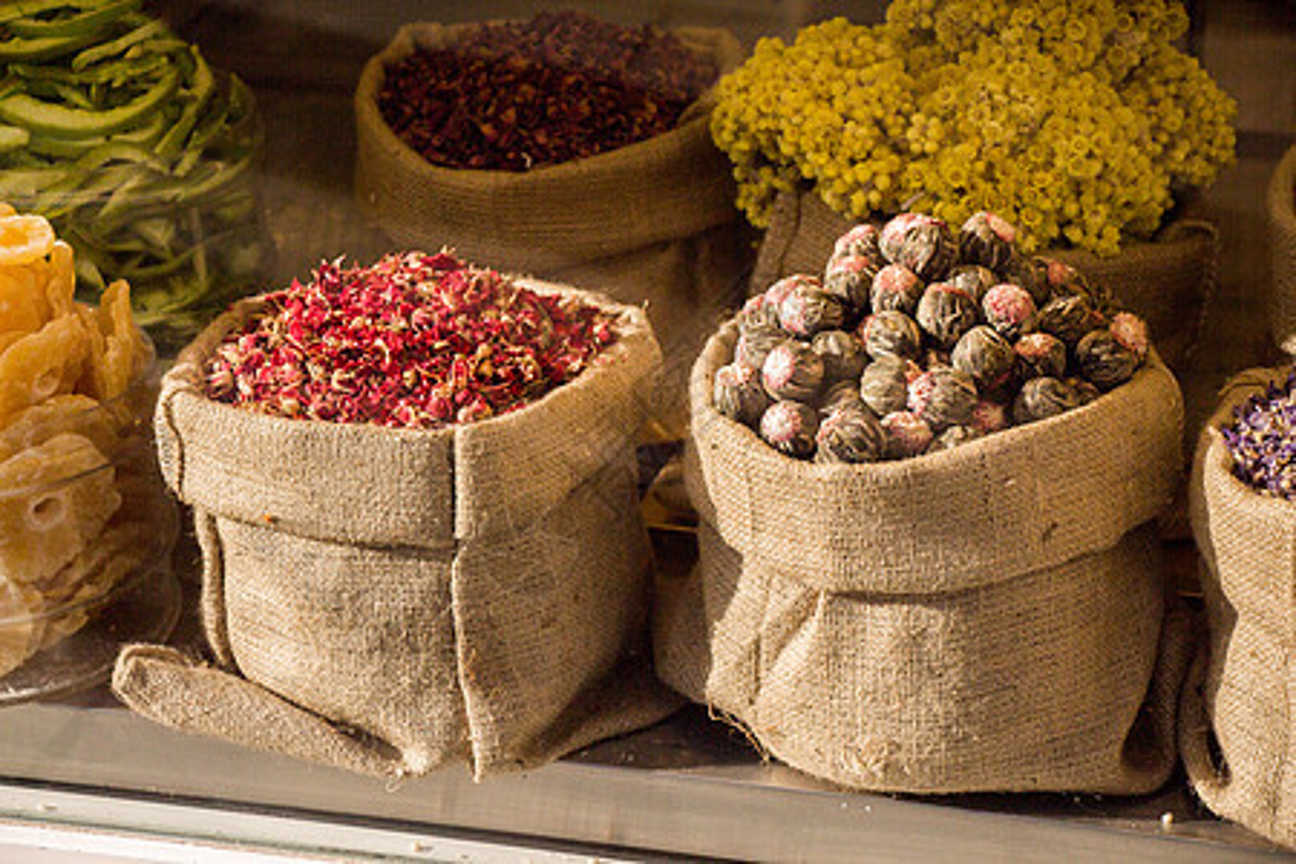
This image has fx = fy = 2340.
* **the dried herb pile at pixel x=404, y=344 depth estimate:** 32.7 inches
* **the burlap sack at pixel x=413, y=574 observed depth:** 32.3 inches
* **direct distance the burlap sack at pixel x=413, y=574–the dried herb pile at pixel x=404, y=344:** 3.2 inches
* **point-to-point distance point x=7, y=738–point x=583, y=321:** 10.9 inches
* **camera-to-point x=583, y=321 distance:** 34.7 inches
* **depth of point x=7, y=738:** 35.7 inches
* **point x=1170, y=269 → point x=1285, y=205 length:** 2.1 inches
